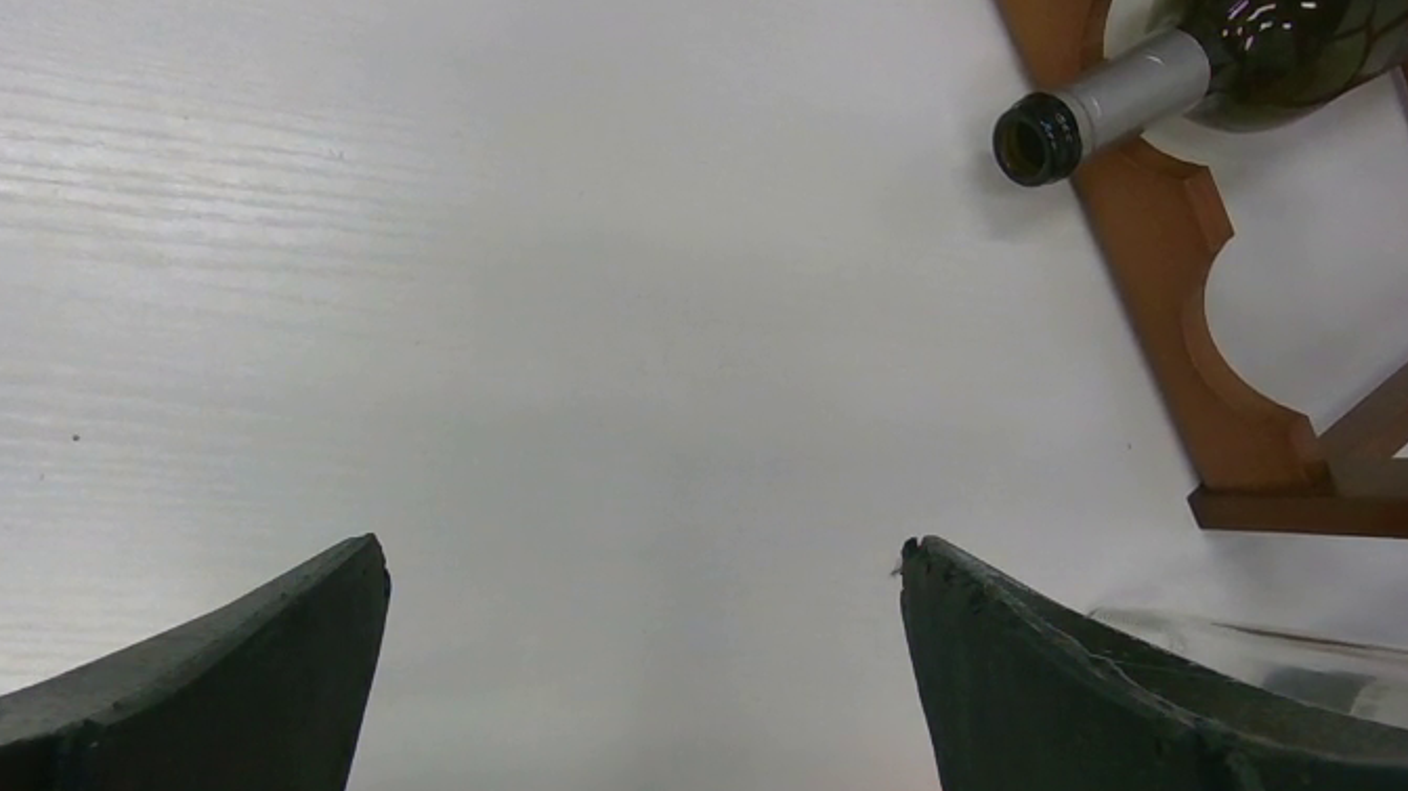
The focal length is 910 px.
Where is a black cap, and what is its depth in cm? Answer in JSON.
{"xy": [1035, 129], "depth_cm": 28.2}
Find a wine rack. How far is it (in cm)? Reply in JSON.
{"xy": [1293, 479], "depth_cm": 32.0}
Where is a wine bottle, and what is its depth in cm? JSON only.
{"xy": [1281, 19], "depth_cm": 29.7}
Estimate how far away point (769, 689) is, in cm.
28.1
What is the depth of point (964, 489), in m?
0.312
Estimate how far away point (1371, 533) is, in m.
0.299
